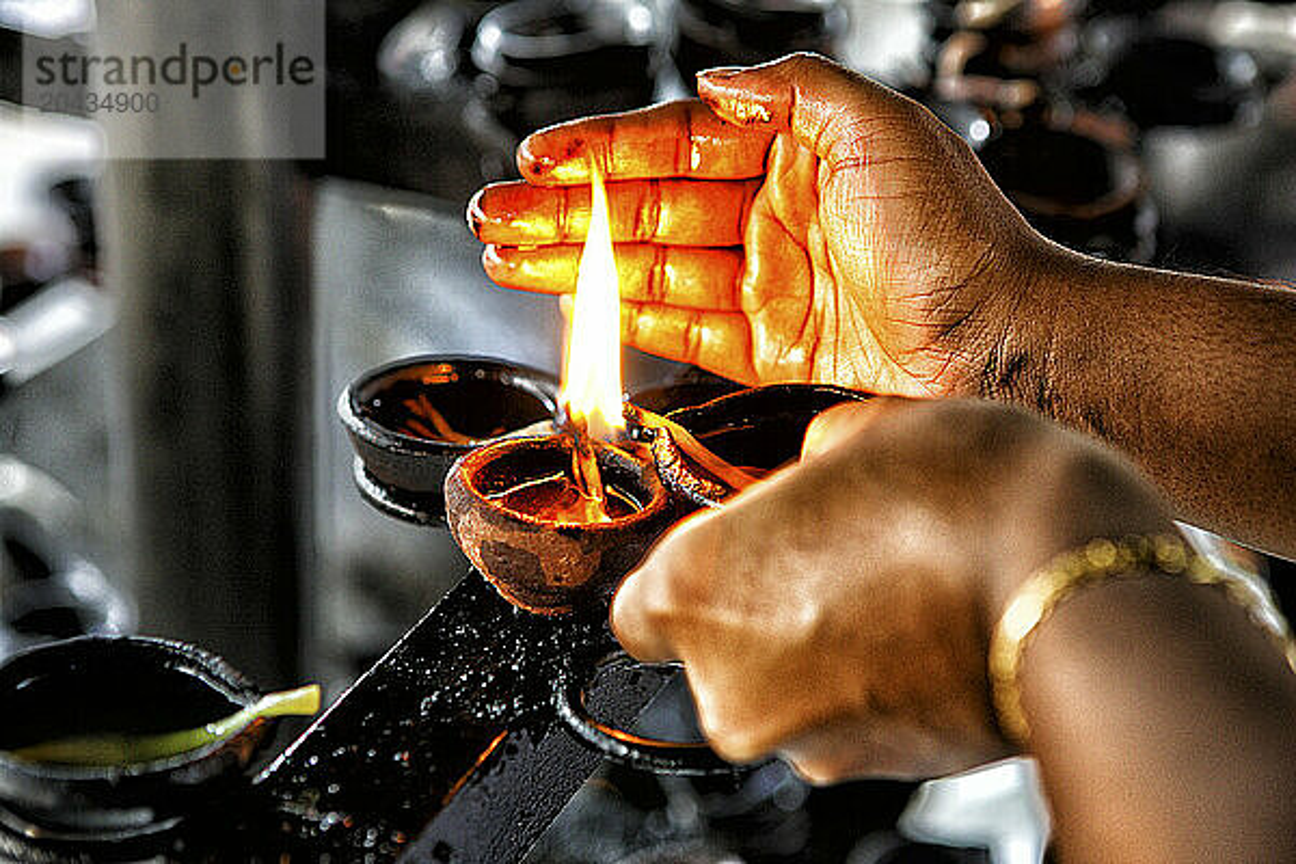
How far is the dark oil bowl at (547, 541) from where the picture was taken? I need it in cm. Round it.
About 64 centimeters from the camera.

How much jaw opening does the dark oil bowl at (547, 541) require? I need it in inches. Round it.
Best guess: 3 inches.

